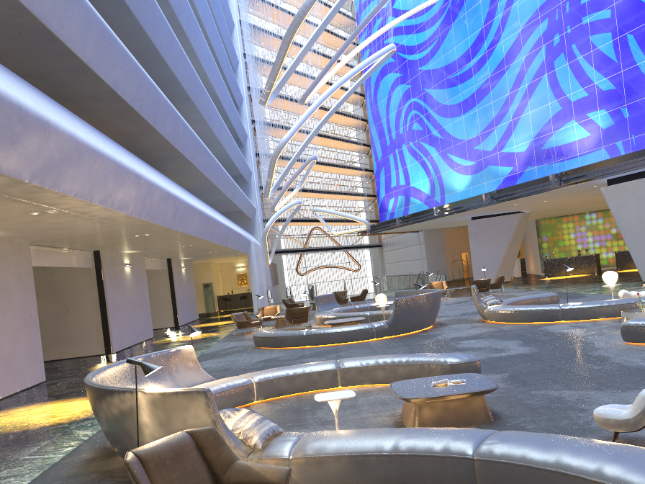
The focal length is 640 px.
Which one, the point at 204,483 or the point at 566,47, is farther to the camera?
the point at 566,47

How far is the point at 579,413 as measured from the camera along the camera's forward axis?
696 centimetres

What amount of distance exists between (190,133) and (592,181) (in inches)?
640

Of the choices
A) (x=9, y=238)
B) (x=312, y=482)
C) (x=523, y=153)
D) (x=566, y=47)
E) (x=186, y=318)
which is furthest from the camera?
(x=186, y=318)

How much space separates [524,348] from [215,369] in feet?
21.2

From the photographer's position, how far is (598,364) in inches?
379

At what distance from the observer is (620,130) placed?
82.1 ft

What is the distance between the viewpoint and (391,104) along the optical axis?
143 feet

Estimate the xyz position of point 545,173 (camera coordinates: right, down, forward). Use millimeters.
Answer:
(10065, -3088, 29323)

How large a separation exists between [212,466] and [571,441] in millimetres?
2657

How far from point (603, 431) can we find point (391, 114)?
128 ft

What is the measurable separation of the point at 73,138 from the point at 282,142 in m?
20.1

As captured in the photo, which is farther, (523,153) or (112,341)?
(523,153)

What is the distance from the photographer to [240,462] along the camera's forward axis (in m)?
4.77

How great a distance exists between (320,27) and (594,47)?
1087cm

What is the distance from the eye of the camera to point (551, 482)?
14.2 feet

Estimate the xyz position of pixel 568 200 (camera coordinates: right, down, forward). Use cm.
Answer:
(1272, -212, 3354)

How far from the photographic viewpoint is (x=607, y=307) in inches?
583

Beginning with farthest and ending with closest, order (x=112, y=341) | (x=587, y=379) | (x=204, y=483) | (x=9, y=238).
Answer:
(x=112, y=341), (x=9, y=238), (x=587, y=379), (x=204, y=483)

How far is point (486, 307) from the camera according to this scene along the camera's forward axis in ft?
56.4

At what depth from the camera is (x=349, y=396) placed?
6.24 meters

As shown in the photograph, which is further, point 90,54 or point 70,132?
point 90,54

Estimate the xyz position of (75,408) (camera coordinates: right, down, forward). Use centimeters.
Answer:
(-433, 291, 1096)
